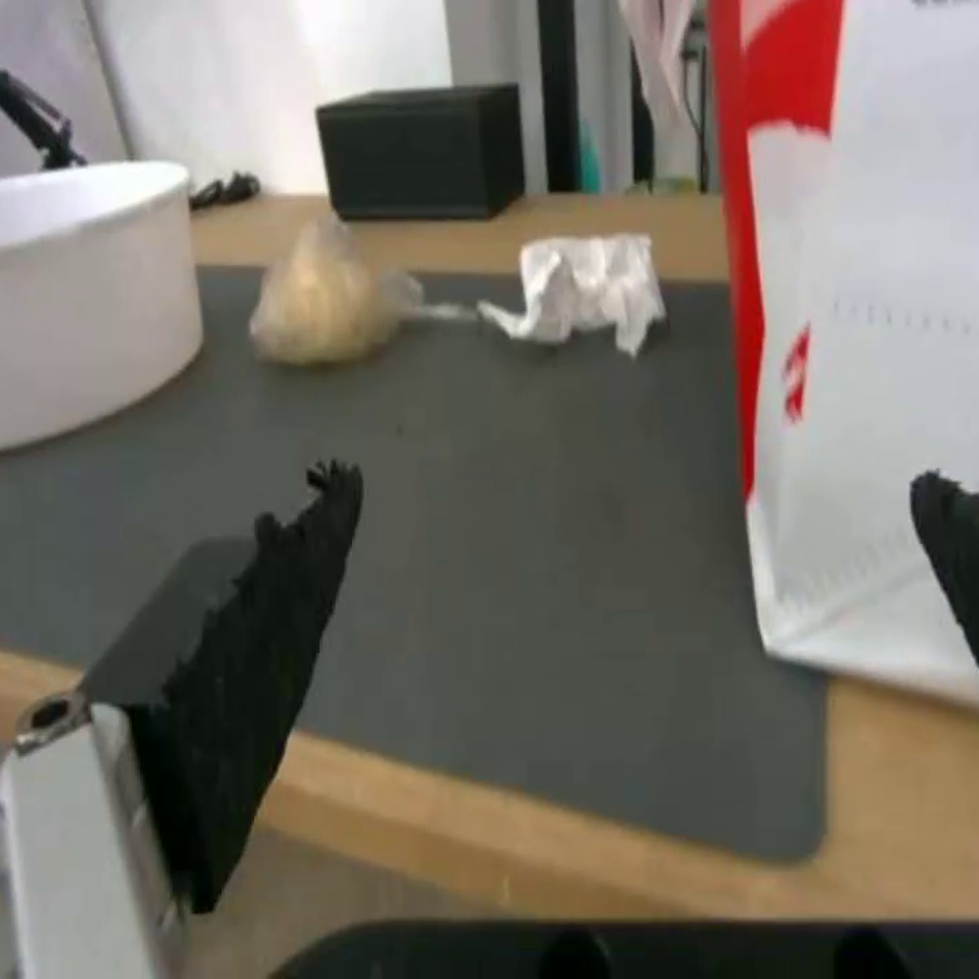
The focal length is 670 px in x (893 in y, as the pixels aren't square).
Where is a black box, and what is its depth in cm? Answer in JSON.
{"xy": [424, 151], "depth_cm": 72.1}
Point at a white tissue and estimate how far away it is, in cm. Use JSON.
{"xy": [588, 283], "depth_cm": 44.8}
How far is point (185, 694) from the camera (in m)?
0.074
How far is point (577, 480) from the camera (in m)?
0.329
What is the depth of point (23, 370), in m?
0.368
